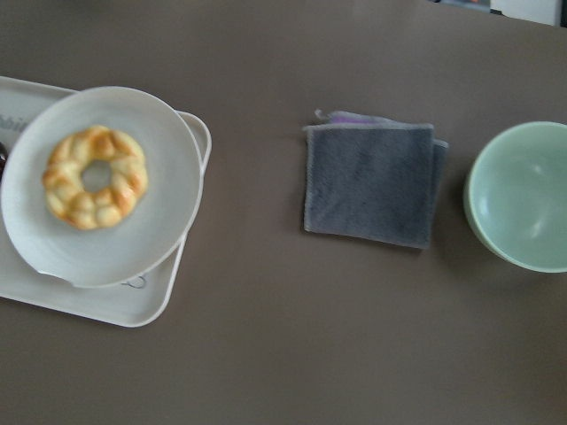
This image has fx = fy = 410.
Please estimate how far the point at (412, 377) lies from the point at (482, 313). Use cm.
Approximately 9.1 centimetres.
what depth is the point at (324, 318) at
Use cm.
The depth is 39.7 centimetres.
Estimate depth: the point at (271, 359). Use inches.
Somewhere near 15.5 inches.
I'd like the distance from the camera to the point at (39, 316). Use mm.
The point at (39, 316) sits about 407 millimetres away.
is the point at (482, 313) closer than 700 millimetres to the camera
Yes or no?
yes
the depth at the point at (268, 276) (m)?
It's 0.405 metres away.
